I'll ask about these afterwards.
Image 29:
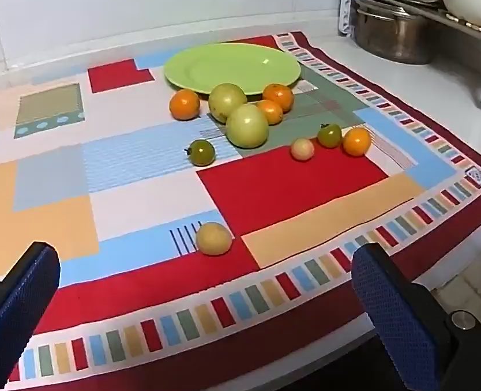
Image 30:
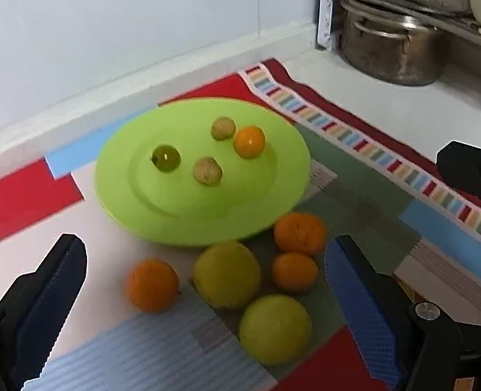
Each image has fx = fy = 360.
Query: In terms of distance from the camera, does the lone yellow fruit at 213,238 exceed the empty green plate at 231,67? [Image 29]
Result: No.
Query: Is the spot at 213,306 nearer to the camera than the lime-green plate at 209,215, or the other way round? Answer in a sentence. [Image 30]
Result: Measured from the camera, the closer of the lime-green plate at 209,215 and the spot at 213,306 is the spot at 213,306.
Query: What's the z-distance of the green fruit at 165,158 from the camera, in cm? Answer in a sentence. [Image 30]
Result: The image puts the green fruit at 165,158 at a depth of 35.1cm.
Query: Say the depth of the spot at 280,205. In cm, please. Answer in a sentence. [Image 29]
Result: The image puts the spot at 280,205 at a depth of 33.6cm.
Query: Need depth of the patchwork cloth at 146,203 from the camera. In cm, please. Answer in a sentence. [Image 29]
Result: The patchwork cloth at 146,203 has a depth from the camera of 33.2cm.
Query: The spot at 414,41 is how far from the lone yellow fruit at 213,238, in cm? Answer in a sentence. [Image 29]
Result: Between the lone yellow fruit at 213,238 and the spot at 414,41, the distance is 59.9cm.
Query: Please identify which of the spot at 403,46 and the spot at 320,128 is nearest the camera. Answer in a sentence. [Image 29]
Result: Measured from the camera, the closer of the spot at 403,46 and the spot at 320,128 is the spot at 320,128.
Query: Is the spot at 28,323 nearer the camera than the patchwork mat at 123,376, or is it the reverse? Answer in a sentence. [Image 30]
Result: Between the spot at 28,323 and the patchwork mat at 123,376, the lens is nearest to the spot at 28,323.
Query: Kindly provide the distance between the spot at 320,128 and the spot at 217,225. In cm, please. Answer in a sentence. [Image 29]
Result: distance from the spot at 320,128 to the spot at 217,225 is roughly 22.2cm
